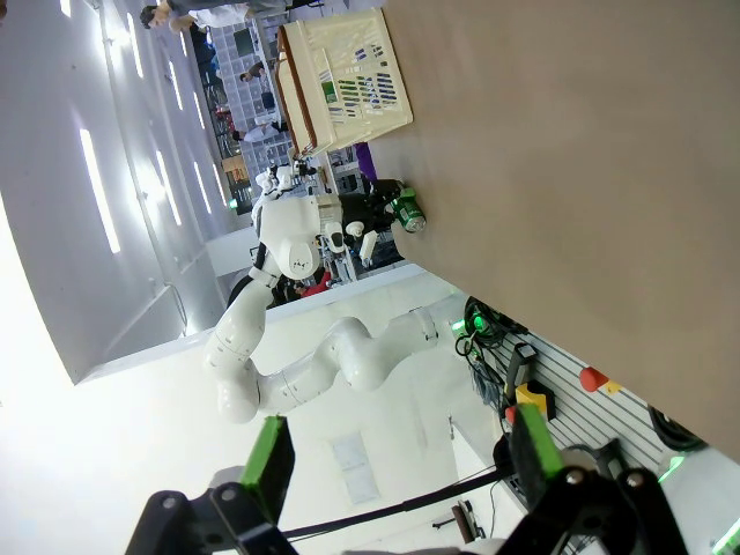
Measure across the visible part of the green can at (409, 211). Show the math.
Physical span ≈ 9.0 cm
Opposite edges: (401, 195), (419, 231)
Span in the image = √((419 - 401)² + (231 - 195)²) = 40 px
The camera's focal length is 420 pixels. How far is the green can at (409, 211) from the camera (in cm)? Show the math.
Distance = focal length · physical span / span in the image = 420 · 9.0 / 40 = 94.5 cm
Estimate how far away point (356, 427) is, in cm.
218.1
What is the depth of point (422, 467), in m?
2.363
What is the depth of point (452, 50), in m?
0.533
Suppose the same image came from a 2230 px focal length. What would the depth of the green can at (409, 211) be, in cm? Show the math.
Distance = focal length · physical span / span in the image = 2230 · 9.0 / 40 = 501.8 cm
